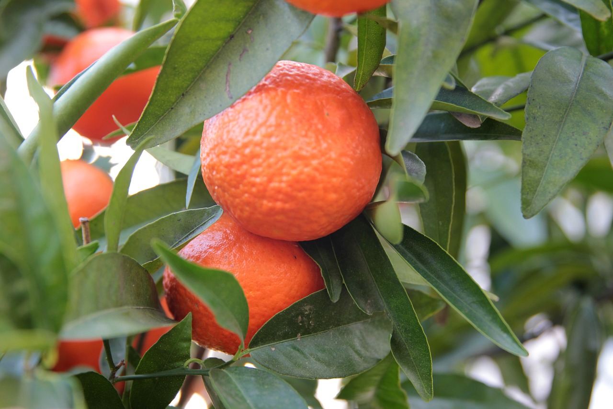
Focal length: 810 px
open gripper how much for the partially hidden orange at (293, 154)?
[A] 3.6 in [B] 2.4 in
Answer:
[B]
Which one is closer to the lens, the dark green leaf at (383, 297) or the green leaf at (53, 172), in this image?
[A] the green leaf [B] the dark green leaf
Answer:
[A]
